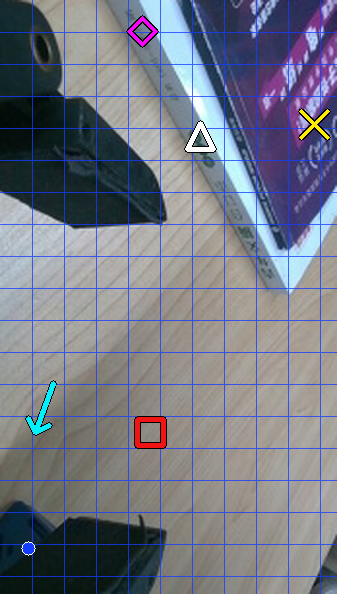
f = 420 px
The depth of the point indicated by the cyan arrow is one hundred seventy-five millimetres.
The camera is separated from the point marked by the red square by two hundred twenty-one millimetres.
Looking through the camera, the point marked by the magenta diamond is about one hundred eighty-seven millimetres away.
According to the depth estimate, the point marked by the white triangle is two hundred thirteen millimetres from the camera.
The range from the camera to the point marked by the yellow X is two hundred fifty-seven millimetres.
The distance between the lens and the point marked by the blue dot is one hundred forty-seven millimetres.
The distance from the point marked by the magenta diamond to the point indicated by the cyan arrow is one hundred seventy-five millimetres.
